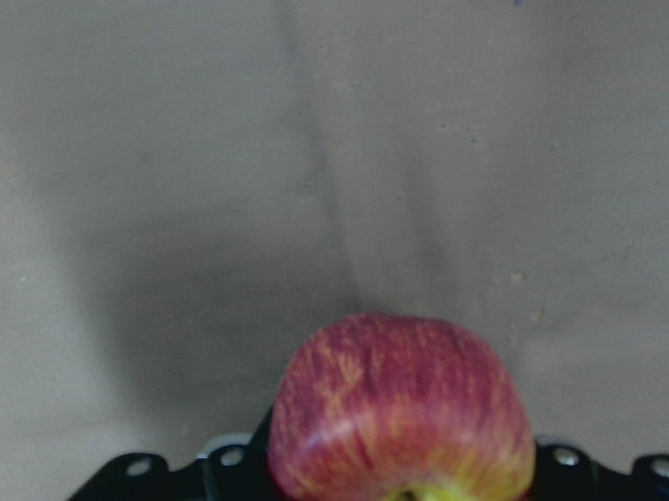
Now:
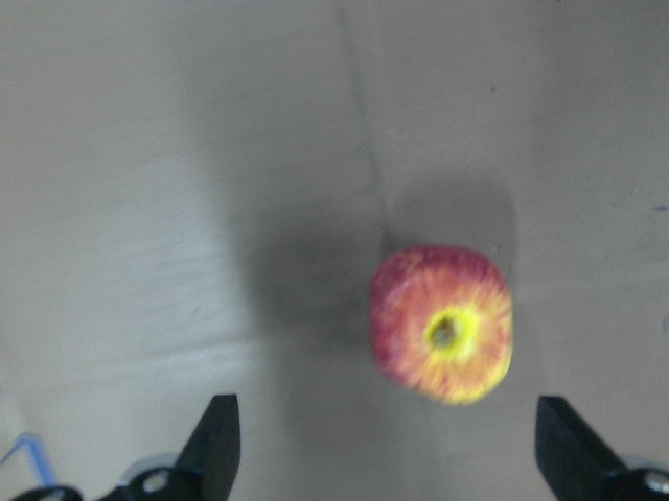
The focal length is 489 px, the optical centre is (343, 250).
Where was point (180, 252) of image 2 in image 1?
[16, 288]
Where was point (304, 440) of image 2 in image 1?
out of view
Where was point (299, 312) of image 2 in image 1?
[209, 378]
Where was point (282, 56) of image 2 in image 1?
out of view
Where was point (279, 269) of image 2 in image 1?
[172, 314]
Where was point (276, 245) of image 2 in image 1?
[163, 277]
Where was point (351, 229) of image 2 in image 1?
[281, 249]
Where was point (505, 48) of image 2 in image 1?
out of view
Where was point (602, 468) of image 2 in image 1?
on the gripper
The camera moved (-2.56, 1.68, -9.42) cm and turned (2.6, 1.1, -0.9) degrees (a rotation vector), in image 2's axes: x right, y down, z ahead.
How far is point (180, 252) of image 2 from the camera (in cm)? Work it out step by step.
In image 1: (16, 288)
Lens distortion: small
Corrected for the turn = (16, 288) rotated by (-2.6, -1.1, 0.9) degrees = (0, 306)
Shift in x = 0 - 180 = -180 px
Pixels from centre = 0 - 343 = -343 px
Depth = (focal length · move right - pixels from centre · move ahead) / shift = (489 · (-2.56) - (-343) · (-9.42)) / (-180) = (-1251.84 - 3231.06) / (-180) = -4482.9 / (-180) = 24.9 cm
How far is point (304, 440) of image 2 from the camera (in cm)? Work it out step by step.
In image 1: out of view, so can't triangulate
Depth ≈ 27.3 cm
